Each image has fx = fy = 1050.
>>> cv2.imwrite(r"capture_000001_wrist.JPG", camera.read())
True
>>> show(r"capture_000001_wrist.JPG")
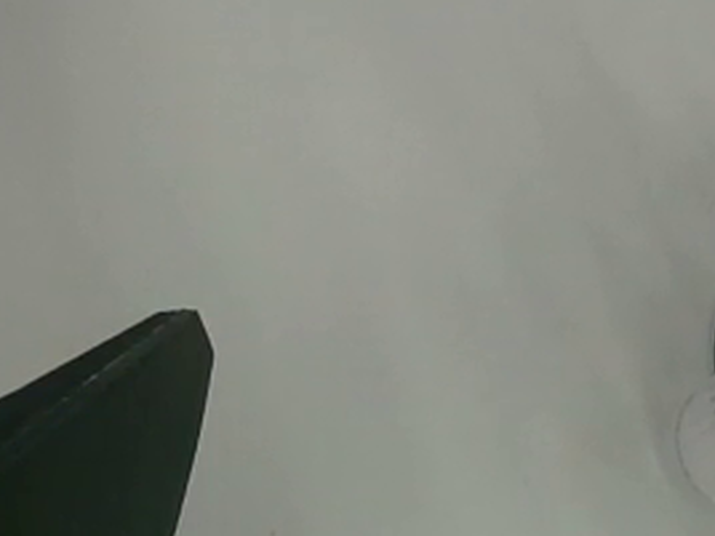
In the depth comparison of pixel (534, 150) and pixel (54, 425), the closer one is pixel (54, 425).
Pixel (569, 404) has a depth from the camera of 17.3 inches.
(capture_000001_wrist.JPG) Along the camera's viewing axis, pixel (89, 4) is 20.6 inches out.
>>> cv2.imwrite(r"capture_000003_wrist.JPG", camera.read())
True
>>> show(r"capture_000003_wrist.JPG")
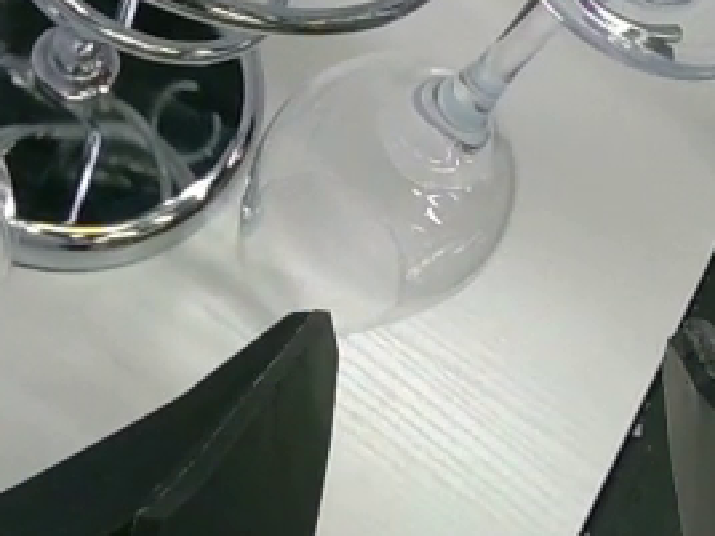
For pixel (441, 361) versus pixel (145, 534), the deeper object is pixel (441, 361).
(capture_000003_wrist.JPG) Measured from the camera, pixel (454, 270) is 11.9 inches away.
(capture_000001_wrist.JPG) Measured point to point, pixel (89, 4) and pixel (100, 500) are 17.5 inches apart.
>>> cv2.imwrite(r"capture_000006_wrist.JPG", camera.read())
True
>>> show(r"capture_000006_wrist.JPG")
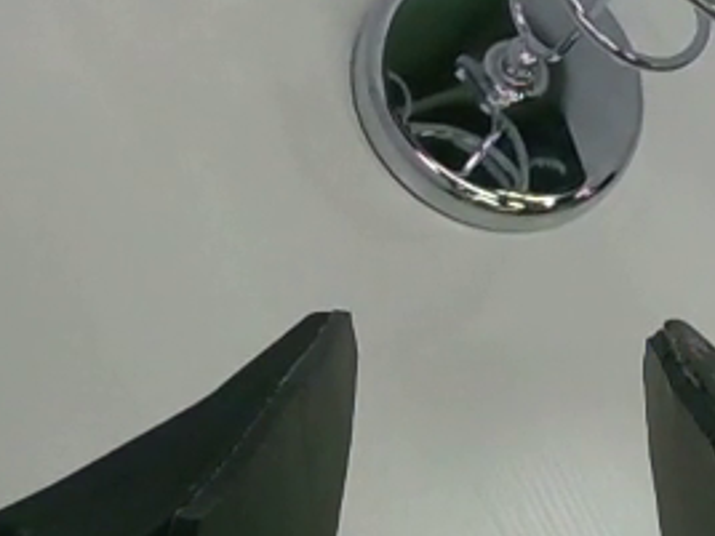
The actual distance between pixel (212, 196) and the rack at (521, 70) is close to 6.1 inches.
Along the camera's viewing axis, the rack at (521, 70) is 19.3 inches out.
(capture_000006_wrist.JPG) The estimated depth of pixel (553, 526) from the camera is 17.8 inches.
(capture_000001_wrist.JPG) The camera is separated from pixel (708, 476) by 16.6 inches.
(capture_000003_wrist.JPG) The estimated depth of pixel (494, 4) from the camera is 19.5 inches.
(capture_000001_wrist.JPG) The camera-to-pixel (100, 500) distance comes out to 4.7 inches.
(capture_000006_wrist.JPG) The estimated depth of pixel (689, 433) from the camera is 4.4 inches.
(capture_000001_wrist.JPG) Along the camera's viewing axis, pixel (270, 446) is 17.3 inches out.
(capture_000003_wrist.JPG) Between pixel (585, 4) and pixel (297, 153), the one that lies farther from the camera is pixel (297, 153).
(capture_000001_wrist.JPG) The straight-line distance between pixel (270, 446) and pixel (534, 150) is 7.1 inches.
